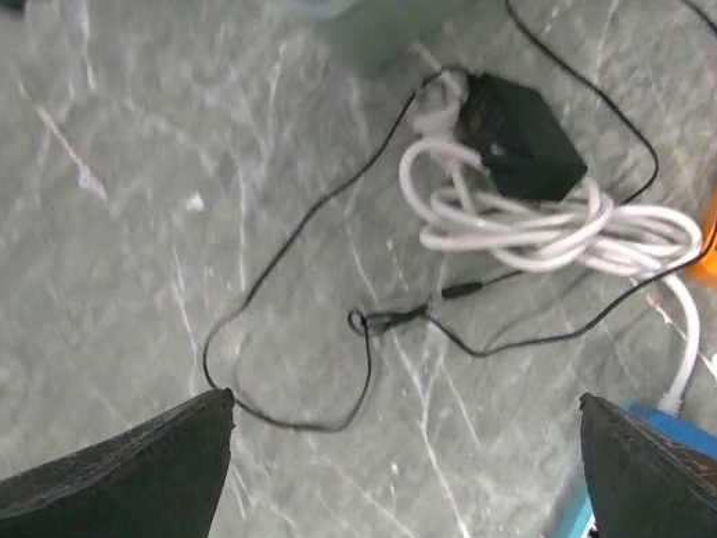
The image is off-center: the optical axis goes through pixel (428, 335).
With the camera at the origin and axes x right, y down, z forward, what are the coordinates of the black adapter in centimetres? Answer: 4.4, -11.3, 32.5
